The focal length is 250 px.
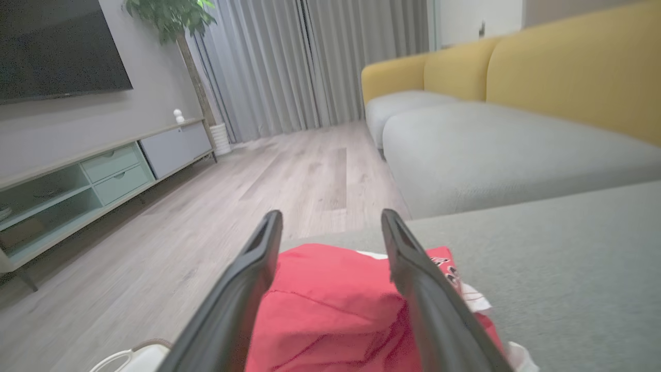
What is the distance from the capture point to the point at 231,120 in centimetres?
357.5

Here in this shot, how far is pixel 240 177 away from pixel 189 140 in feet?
2.341

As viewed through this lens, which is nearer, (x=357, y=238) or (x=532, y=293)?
(x=532, y=293)

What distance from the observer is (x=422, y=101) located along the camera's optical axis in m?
1.763

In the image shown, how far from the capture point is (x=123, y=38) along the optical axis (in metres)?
2.096

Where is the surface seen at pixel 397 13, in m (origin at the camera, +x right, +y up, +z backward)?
(0.797, 2.216, -2.964)

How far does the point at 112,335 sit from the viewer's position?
807 millimetres

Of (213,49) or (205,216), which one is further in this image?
(213,49)

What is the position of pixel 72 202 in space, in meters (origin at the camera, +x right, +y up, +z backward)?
(-1.572, -0.025, -1.466)

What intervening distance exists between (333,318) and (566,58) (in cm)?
123.6

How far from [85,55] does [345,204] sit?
2.131m

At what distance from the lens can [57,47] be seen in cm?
149.8

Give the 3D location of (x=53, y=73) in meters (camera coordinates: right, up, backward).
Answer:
(-1.739, 0.783, -1.466)

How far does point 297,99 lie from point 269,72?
0.490 meters

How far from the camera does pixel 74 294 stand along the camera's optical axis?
1.039 m

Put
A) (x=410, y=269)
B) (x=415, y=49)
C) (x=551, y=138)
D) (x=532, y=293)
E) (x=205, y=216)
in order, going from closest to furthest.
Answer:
1. (x=410, y=269)
2. (x=532, y=293)
3. (x=551, y=138)
4. (x=205, y=216)
5. (x=415, y=49)

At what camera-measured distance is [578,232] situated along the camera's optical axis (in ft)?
1.023

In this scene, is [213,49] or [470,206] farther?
[213,49]

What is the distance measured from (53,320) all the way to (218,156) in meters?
2.354

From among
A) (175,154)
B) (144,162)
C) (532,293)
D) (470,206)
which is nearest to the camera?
(532,293)

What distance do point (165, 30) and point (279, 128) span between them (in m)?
1.632

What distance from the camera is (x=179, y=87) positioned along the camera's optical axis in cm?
276.4

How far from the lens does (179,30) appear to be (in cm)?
256.0
